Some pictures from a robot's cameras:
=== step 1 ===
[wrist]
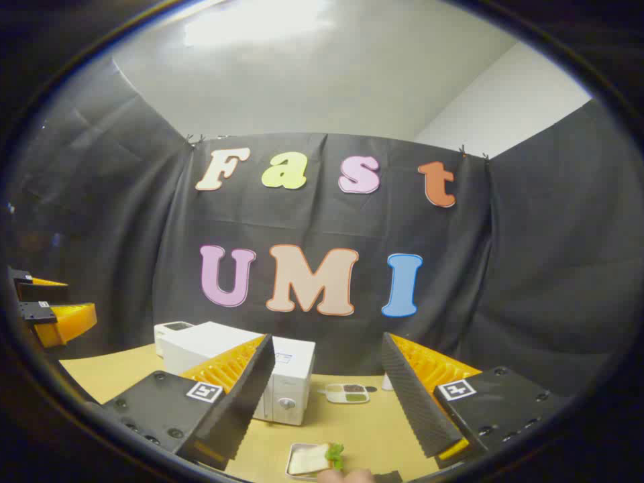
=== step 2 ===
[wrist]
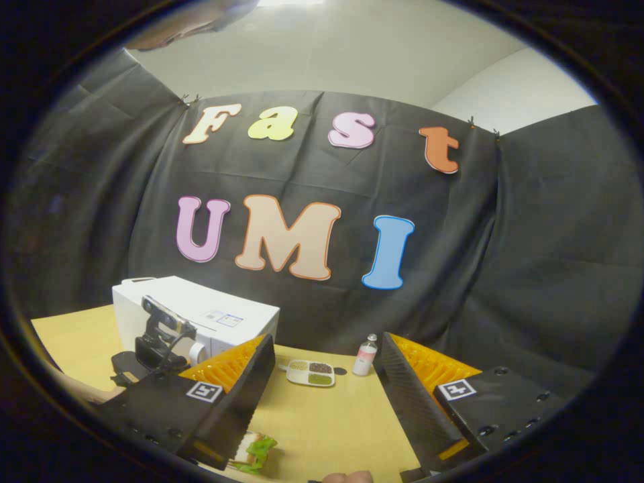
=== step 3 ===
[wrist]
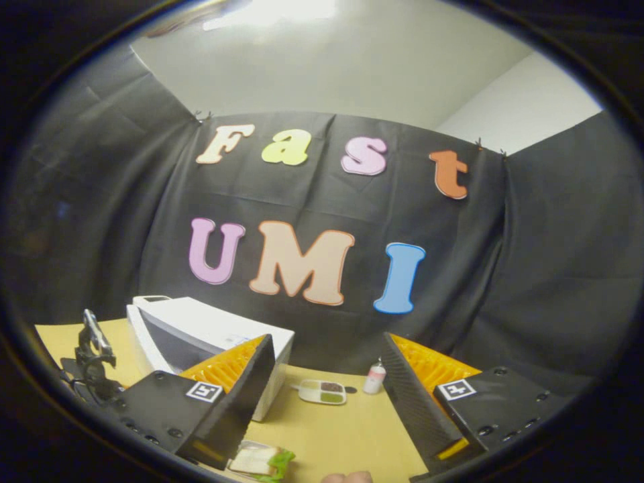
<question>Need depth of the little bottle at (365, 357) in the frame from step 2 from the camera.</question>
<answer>roughly 23.0 in</answer>
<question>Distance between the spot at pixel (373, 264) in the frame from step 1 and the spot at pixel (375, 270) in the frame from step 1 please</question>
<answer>roughly 1.0 in</answer>
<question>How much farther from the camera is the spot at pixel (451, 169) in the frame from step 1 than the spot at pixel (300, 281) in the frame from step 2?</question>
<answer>6.9 in</answer>
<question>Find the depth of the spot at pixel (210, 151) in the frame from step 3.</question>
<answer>roughly 35.7 in</answer>
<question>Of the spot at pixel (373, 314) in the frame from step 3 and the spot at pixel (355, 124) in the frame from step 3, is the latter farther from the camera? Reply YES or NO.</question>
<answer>YES</answer>
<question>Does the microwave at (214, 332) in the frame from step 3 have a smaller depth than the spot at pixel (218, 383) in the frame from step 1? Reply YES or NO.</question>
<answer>NO</answer>
